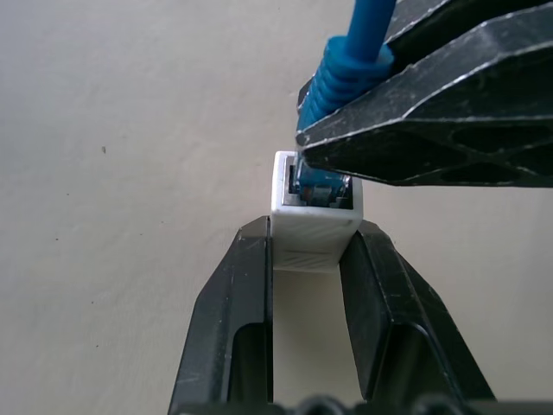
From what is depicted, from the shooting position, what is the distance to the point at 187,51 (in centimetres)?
12.2

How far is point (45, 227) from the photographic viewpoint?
0.315 feet

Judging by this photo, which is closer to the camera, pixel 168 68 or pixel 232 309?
pixel 232 309

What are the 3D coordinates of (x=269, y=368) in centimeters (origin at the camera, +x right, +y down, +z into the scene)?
(-0.1, 3.0, 6.4)

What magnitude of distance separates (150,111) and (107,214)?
0.123 feet

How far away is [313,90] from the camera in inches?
2.52

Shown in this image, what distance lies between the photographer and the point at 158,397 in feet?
0.30

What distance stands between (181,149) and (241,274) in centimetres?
5.7

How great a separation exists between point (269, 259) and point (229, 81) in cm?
7.5

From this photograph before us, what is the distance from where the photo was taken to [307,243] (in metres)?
0.09

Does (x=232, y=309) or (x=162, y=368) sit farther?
(x=162, y=368)

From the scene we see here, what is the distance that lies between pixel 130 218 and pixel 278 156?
4.9 centimetres

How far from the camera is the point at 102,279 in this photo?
0.312 feet

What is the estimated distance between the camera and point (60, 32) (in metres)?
0.11

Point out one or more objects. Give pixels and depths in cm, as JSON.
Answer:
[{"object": "coupler", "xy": [314, 226], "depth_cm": 8.2}]

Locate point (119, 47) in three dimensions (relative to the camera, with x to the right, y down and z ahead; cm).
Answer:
(-5.4, -5.5, 11.6)

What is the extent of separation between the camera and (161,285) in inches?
3.85

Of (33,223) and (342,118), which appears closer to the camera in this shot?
(342,118)
